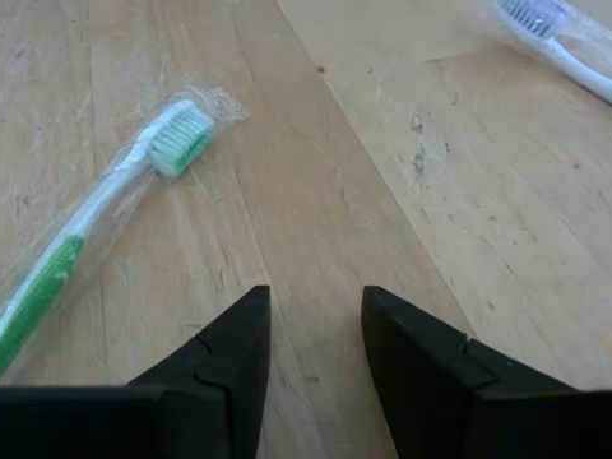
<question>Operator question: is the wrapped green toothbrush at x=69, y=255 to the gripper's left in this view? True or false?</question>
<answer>True</answer>
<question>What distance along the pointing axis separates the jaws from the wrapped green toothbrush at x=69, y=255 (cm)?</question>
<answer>1.4</answer>
